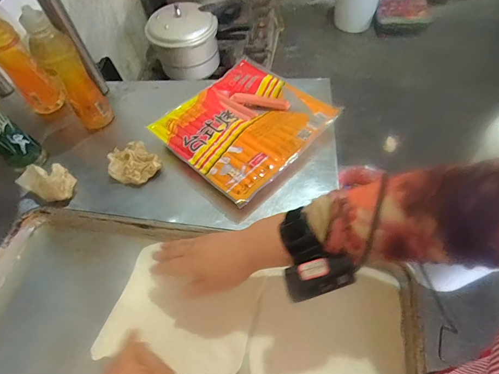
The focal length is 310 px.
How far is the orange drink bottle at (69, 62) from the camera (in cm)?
60.4
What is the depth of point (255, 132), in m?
0.609
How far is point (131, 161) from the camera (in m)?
0.602
